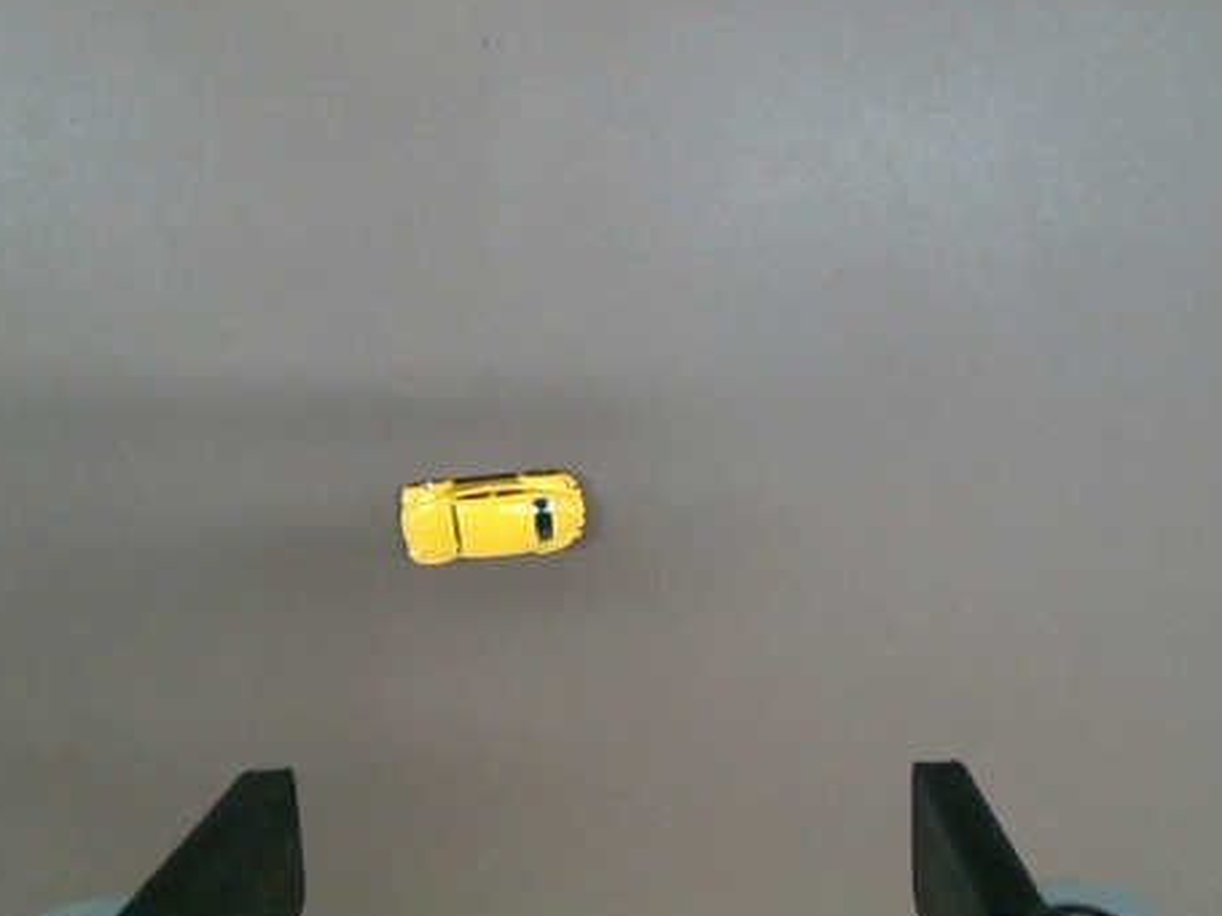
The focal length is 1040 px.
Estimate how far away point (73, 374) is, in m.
0.619
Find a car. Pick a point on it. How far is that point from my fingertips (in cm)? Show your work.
Where the fingertips would meet: at (609, 780), depth ~ 16.4 cm
Car: at (490, 517), depth ~ 59.6 cm
Forward = object depth - fingertip depth = 59.6 - 16.4 = 43.2 cm
Right of the fingertips ~ -9.7 cm
Down from the fingertips ~ 0.6 cm
Distance = sqrt(forward**2 + right**2 + down**2) = sqrt(43.2**2 + (-9.7)**2 + 0.6**2) = 44.3 cm
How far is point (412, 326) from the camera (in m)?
0.615
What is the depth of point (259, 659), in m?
0.649
